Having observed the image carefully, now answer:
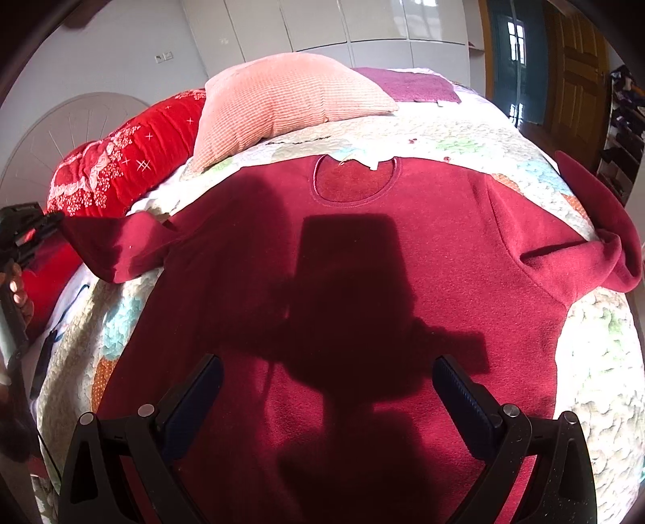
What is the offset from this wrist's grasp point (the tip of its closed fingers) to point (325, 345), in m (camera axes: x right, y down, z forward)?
(0.000, 0.001, 0.027)

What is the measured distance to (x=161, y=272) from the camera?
0.238 metres

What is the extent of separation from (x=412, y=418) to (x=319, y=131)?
46.0 centimetres

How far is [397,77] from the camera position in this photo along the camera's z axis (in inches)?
21.18

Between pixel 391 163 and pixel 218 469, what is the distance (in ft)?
1.129

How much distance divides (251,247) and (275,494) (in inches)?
8.00

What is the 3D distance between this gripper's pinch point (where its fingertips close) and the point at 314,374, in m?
0.025

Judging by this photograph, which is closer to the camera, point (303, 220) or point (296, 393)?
point (296, 393)

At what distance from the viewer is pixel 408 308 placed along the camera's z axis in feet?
0.521

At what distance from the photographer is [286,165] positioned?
307 mm

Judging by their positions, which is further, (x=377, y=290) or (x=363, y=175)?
(x=363, y=175)

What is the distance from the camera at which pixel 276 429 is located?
128mm

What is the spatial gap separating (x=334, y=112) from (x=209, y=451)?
525mm

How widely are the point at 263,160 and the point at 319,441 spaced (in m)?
0.392

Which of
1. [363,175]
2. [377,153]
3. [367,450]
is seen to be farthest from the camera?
[377,153]

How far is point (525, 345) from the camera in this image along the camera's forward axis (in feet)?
0.378

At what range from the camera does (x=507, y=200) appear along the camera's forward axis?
0.601ft

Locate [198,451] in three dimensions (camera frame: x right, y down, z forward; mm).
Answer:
(-83, 109, 123)

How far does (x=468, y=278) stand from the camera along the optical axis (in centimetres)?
15.9

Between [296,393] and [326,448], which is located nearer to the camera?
[326,448]

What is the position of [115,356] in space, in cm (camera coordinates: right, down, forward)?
(-23.4, 7.8, 19.8)

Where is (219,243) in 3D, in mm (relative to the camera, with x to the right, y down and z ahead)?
(-108, -45, 240)

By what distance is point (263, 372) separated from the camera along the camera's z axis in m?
0.152

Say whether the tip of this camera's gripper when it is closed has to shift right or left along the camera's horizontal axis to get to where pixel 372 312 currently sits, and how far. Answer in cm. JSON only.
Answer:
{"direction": "right", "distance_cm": 3.1}

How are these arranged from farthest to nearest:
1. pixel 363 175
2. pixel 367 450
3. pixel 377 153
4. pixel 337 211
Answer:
pixel 377 153
pixel 363 175
pixel 337 211
pixel 367 450

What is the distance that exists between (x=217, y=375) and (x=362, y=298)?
0.354 ft

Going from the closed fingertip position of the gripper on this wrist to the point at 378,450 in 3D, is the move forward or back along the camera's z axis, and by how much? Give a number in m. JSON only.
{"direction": "back", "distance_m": 0.019}
